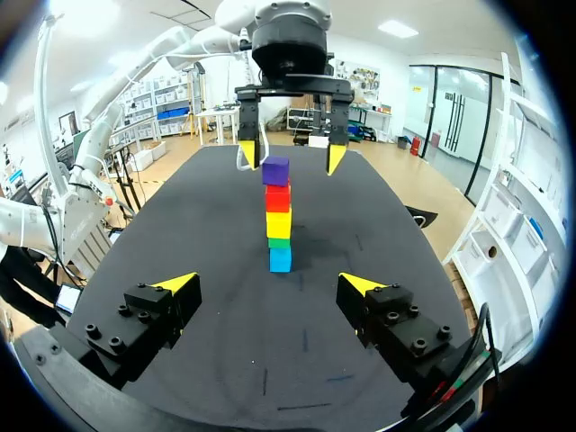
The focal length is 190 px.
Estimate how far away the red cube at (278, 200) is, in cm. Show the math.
Real span ≈ 3.1 cm
Edges: (278, 186), (278, 211)
Span in the image = 211 - 186 = 25 px
Depth = focal length * real span / span in the image = 190 * 3.1 / 25 = 23.6 cm
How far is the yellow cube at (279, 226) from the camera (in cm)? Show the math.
Real span ≈ 3.4 cm
Edges: (279, 212), (279, 238)
Span in the image = 238 - 212 = 26 px
Depth = focal length * real span / span in the image = 190 * 3.4 / 26 = 24.8 cm
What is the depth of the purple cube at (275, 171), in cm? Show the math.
Real span ≈ 3.2 cm
Edges: (262, 171), (288, 171)
Span in the image = 288 - 262 = 26 px
Depth = focal length * real span / span in the image = 190 * 3.2 / 26 = 23.4 cm
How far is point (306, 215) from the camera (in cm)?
38.9
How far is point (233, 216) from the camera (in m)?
0.383
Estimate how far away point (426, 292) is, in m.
0.221
